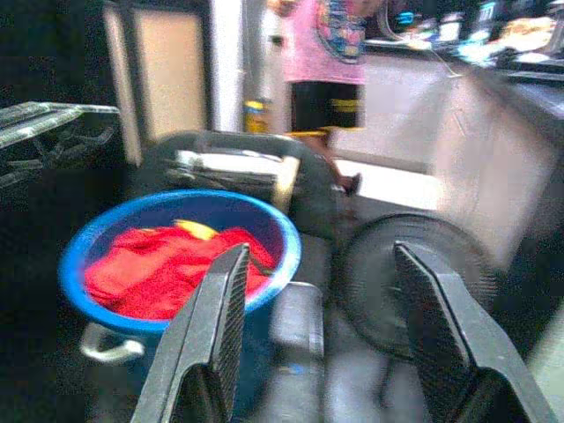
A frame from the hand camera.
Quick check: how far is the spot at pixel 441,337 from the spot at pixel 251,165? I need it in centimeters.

around 61.8 cm

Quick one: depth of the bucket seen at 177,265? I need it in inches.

around 21.3 in

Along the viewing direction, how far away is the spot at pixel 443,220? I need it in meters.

around 0.705 m

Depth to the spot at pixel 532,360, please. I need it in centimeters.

around 45.9 cm

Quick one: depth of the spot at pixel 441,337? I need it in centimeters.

around 7.9 cm

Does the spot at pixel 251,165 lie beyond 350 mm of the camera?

yes

